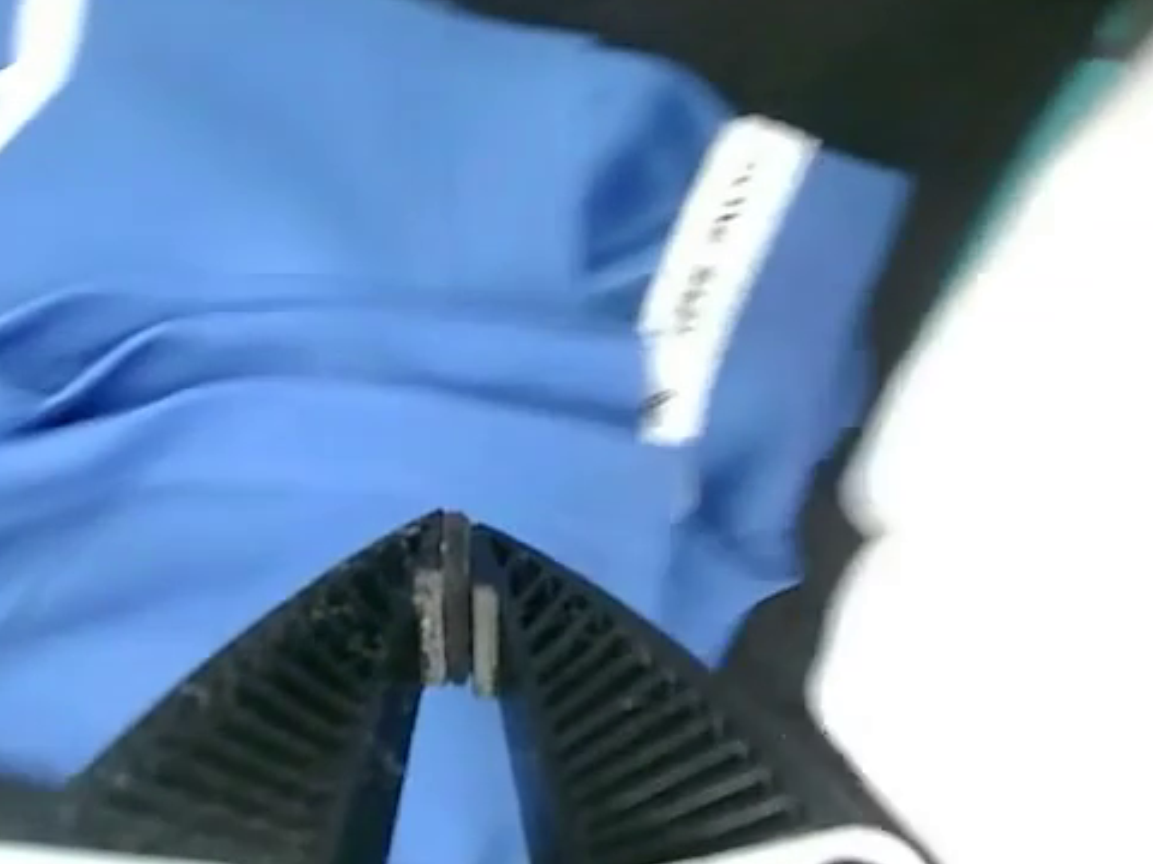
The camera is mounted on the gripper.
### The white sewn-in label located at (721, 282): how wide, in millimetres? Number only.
14

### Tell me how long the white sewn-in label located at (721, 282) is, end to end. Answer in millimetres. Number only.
51

